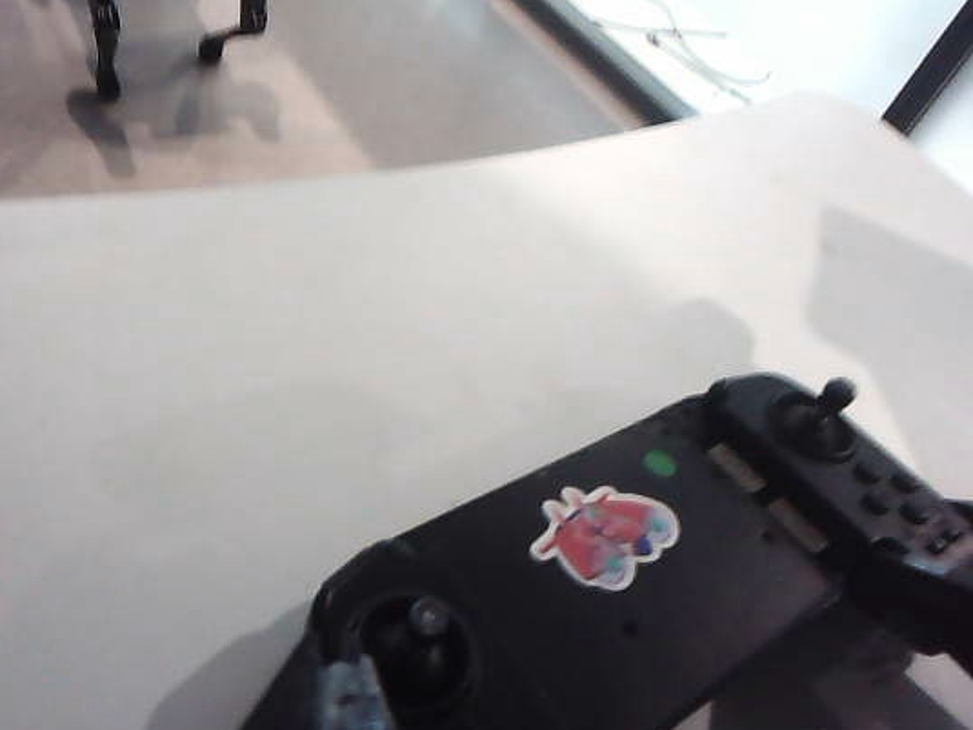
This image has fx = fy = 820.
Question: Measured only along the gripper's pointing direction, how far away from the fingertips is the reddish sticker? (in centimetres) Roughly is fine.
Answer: 13 cm

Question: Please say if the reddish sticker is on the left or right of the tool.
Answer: right

